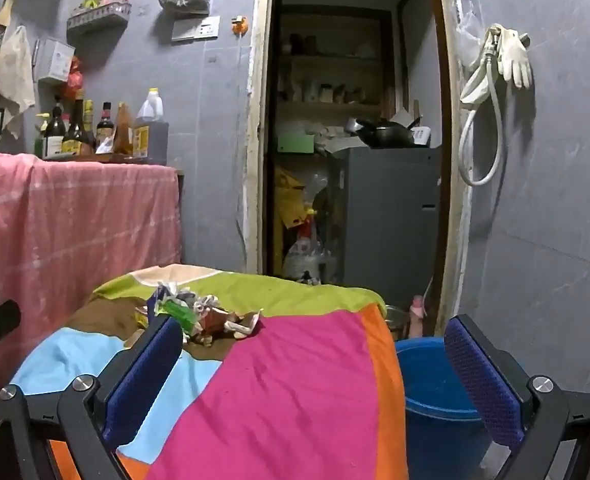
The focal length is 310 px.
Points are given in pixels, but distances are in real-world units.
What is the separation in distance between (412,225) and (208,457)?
133.2 cm

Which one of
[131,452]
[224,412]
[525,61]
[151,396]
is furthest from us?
[525,61]

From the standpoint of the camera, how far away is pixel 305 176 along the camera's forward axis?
2109 mm

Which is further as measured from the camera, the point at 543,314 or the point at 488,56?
the point at 488,56

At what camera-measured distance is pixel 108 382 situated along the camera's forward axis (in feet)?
0.228

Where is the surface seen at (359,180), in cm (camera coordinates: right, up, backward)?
(27.6, 25.3, -131.1)

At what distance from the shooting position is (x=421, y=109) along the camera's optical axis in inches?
65.52

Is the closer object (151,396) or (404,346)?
(151,396)

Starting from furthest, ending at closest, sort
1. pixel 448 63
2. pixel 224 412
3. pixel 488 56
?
pixel 448 63, pixel 488 56, pixel 224 412

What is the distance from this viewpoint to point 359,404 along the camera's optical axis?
10.90 inches

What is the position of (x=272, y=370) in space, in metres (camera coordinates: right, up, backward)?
(-0.026, -0.145, -0.327)

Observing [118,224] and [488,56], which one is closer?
[118,224]

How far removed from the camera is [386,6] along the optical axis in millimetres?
1839

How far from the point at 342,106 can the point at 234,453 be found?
88.36 inches

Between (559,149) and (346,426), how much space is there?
82.1 cm

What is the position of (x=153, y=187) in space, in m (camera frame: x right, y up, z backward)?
(-0.360, 0.129, -0.732)

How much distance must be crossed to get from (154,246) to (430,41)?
1724 millimetres

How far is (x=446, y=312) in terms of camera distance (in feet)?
3.479

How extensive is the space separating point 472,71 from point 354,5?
5.490 ft

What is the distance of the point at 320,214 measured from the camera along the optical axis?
1.928 m

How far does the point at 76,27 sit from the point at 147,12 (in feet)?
0.974

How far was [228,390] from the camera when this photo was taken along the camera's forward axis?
0.284m

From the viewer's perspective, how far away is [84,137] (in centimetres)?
78.8
